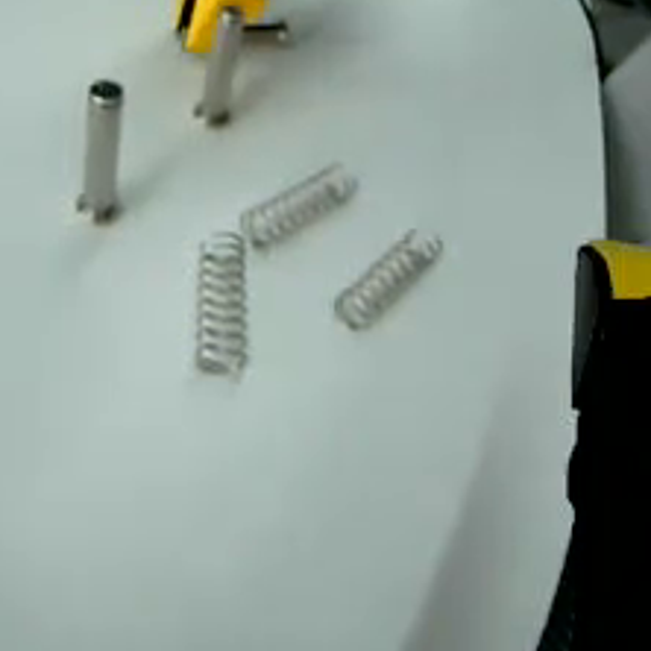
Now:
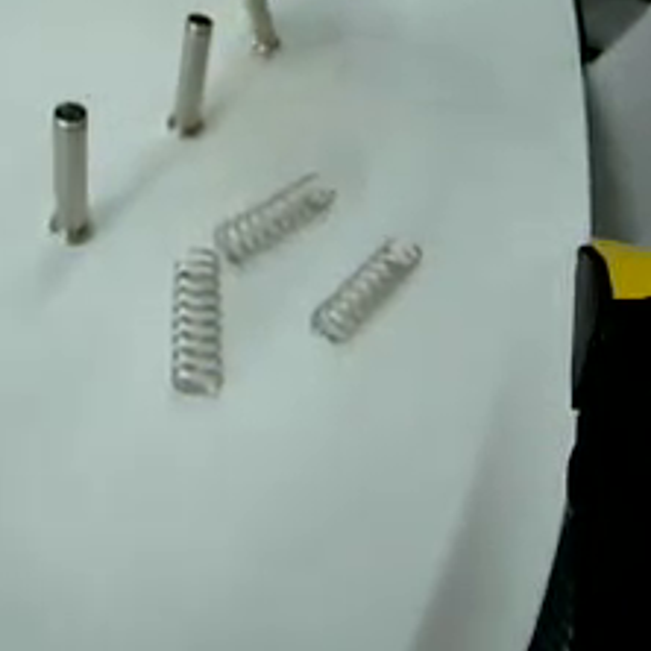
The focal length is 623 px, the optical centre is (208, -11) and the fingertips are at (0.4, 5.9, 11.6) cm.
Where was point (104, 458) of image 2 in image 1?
[122, 438]
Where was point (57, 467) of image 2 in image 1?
[74, 446]
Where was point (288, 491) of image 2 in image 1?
[306, 474]
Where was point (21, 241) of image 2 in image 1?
[45, 222]
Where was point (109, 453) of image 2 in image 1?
[129, 432]
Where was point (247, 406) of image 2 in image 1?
[266, 390]
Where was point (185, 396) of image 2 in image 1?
[207, 378]
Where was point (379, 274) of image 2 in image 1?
[401, 264]
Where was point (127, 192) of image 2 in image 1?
[153, 175]
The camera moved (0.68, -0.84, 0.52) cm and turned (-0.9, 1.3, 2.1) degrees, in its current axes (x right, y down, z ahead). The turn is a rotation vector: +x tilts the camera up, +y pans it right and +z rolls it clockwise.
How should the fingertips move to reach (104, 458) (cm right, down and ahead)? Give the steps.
Match in image 1: (122, 438)
Lens distortion: too large to triangulate
Depth ≈ 14.0 cm
Right of the camera ≈ -3.0 cm
Down from the camera ≈ 13.6 cm
From the fingertips = (right, down, depth) - fingertips = (-3.0, 13.6, 14.0) - (0.4, 5.9, 11.6) = (-3.4, 7.7, 2.4) cm
If I closed now, would that point be between the fingertips? no
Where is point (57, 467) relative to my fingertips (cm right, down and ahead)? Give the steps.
Match in image 1: (74, 446)
Lens distortion: too large to triangulate
Depth ≈ 13.4 cm
Right of the camera ≈ -4.3 cm
Down from the camera ≈ 13.6 cm
From the fingertips = (right, down, depth) - fingertips = (-4.3, 13.6, 13.4) - (0.4, 5.9, 11.6) = (-4.7, 7.7, 1.8) cm
If I closed now, would that point be between the fingertips? no
